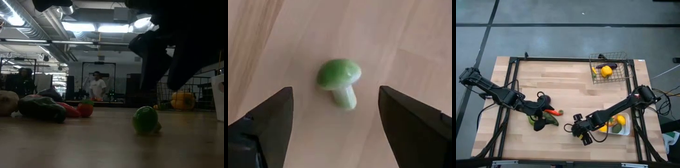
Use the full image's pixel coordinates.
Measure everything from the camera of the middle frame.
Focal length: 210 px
Moving forward 1.1 centimeters along where it's aimed, does the hand stay short of the small green toy mushroom at [338, 81]?
(A) Yes
(B) No
(A) Yes
